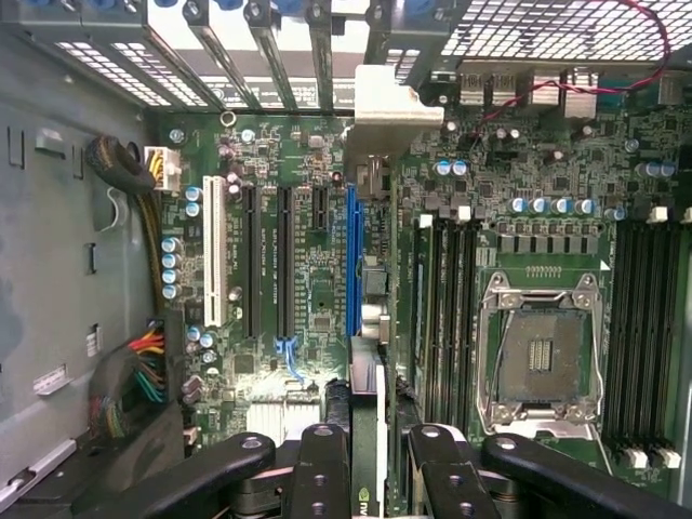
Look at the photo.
### Give me the width of the CPU socket, please. Measure in mm. Digits only.
74

### What's the camera depth reading for the CPU socket, in mm? Digits only.
262

### The motherboard located at (510, 243) — depth, in mm? Digits only.
252

